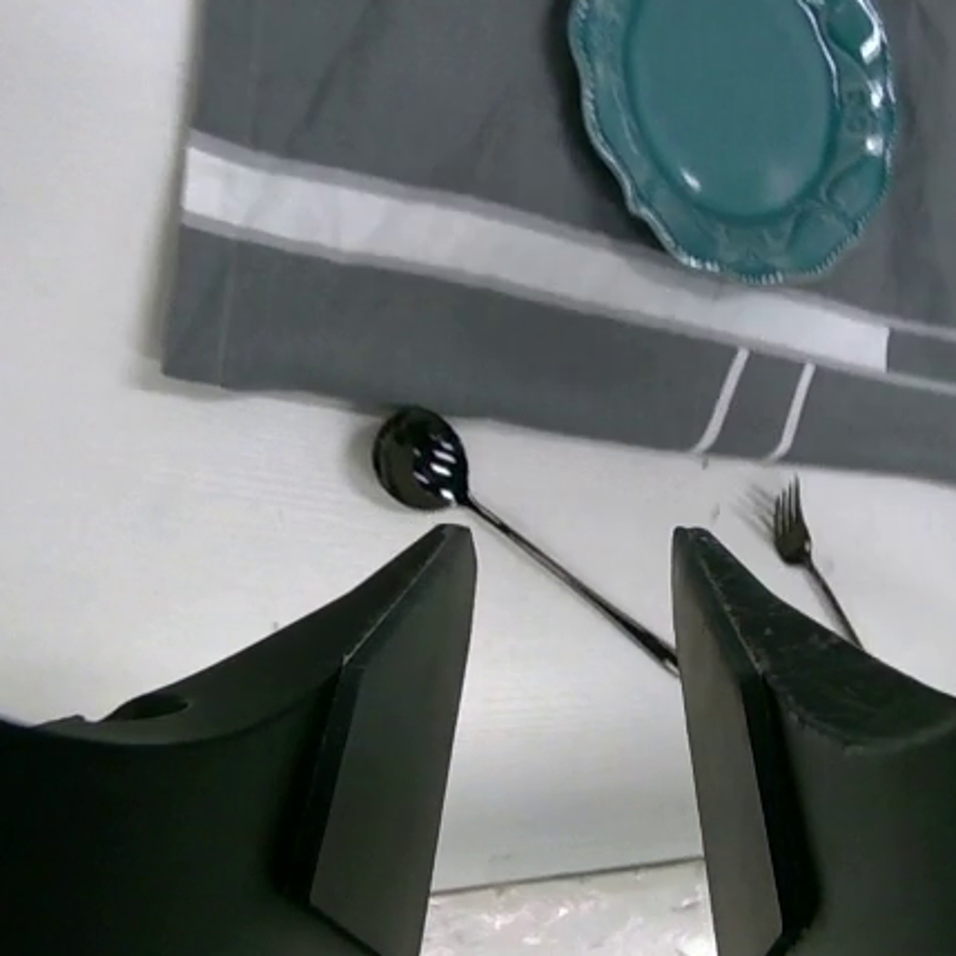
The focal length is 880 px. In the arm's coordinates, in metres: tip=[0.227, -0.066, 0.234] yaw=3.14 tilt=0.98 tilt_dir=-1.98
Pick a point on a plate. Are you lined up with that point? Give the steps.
Plate: at (725, 27)
Spot straight below the gripper: (301, 478)
Error right in the image ≈ 0.205 m
Error up in the image ≈ 0.217 m
Image right, in the arm's axes = (cos(yaw), sin(yaw)) = (cos(3.14), sin(3.14)) = (-1.000, 0.002)
Image up, in the arm's axes = (-sin(yaw), cos(yaw)) = (-0.002, -1.000)
Move = error right × image right + error up × image up = 0.205 × (-1.000, 0.002) + 0.217 × (-0.002, -1.000) = (-0.205, -0.217) m
New position = tip + move = (0.227, -0.066) + (-0.205, -0.217) = (0.022, -0.283) m
Distance to move = √((-0.205)² + (-0.217)²) = 0.299 m
Lined up (within 0.02 m)? 0.299 ≥ 0.02, so no
